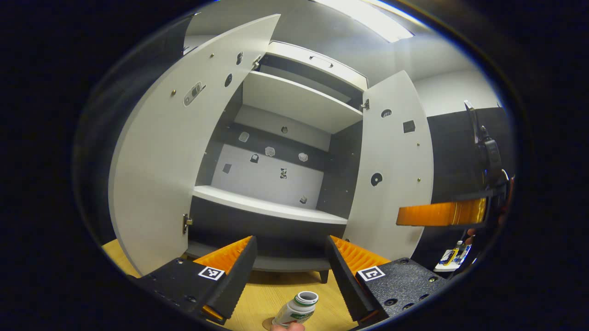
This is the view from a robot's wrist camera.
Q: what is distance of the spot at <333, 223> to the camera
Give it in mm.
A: 404 mm
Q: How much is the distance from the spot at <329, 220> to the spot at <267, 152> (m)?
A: 0.402 m
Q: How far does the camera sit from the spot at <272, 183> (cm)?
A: 62.6 cm
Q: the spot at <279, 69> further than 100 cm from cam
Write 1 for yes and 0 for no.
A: 0
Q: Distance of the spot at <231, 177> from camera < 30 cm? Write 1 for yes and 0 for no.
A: 0
